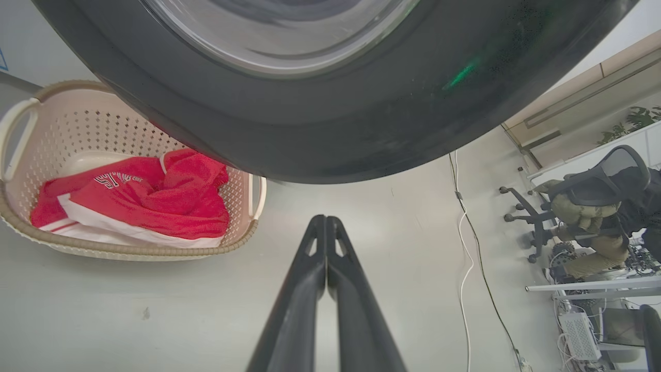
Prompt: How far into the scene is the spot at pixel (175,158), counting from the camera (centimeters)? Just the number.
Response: 35.5

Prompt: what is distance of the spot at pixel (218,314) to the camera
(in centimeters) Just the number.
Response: 38.9

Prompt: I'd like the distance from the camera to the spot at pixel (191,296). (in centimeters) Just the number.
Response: 37.2

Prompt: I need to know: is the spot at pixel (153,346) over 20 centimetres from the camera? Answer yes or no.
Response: Yes.

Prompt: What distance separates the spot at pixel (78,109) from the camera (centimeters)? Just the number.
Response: 28.9

